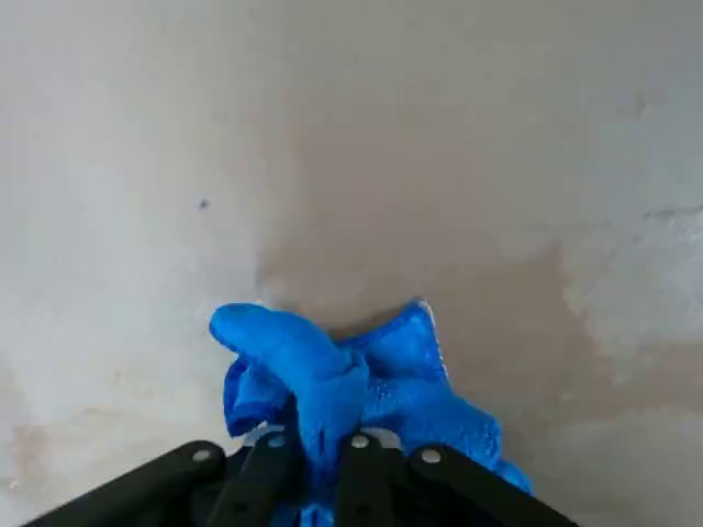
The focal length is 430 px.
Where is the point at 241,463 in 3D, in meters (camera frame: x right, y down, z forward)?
(-0.027, 0.047, 0.103)

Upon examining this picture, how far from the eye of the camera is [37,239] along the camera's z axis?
0.187 metres

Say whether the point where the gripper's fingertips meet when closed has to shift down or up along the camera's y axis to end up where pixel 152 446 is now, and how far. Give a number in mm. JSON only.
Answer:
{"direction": "down", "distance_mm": 40}

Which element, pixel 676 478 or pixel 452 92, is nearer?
pixel 452 92

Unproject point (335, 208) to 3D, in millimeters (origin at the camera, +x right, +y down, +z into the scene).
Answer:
(-7, -25, 170)

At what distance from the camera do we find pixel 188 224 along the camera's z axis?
17.8 cm

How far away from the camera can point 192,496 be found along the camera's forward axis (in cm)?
9.8

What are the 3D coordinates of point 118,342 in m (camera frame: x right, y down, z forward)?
(-0.111, 0.034, 0.200)

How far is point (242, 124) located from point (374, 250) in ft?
0.233

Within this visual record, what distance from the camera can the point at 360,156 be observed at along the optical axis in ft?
0.535

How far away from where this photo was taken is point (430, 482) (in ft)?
0.313

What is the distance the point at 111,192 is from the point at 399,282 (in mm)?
126

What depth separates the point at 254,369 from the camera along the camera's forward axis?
13.3 centimetres

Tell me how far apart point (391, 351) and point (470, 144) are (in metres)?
0.083

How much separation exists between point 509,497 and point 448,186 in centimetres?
11.0

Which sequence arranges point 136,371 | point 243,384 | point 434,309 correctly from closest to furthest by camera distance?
point 243,384 < point 434,309 < point 136,371

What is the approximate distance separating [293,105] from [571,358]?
154mm

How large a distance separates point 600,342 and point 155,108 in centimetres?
20.3

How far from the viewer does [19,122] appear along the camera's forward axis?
0.563 feet

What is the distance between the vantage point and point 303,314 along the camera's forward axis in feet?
0.611

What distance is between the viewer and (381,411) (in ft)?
0.447

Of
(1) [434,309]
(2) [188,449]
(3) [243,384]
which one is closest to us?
(2) [188,449]

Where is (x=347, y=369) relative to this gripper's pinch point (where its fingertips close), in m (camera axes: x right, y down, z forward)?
(0.007, -0.021, -0.031)

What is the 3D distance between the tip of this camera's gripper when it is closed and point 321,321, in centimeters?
4.2

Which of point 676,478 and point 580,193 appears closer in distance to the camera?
point 580,193

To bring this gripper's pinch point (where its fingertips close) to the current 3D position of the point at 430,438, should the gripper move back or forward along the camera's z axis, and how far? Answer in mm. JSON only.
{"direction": "back", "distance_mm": 20}

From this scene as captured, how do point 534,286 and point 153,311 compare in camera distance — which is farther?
point 153,311
